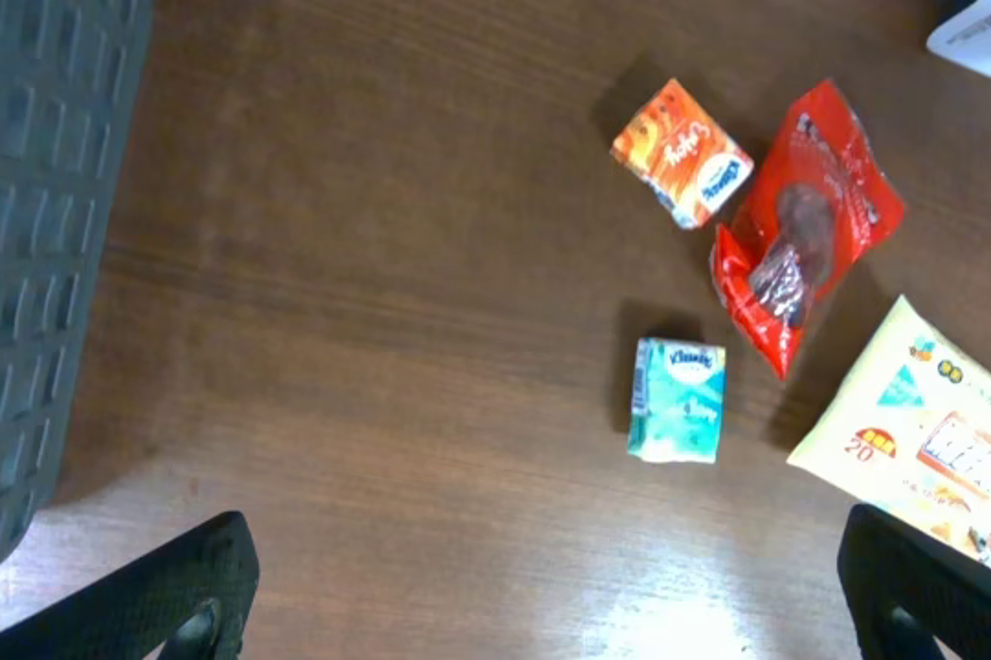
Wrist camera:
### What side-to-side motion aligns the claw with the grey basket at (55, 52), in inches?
left 8

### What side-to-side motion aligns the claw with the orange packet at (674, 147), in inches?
right 3

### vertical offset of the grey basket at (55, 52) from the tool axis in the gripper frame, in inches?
up 3

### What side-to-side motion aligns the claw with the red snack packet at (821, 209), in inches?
right 7

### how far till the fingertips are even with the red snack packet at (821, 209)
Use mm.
291

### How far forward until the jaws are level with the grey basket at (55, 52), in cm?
19

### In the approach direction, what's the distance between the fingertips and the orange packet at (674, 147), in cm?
29

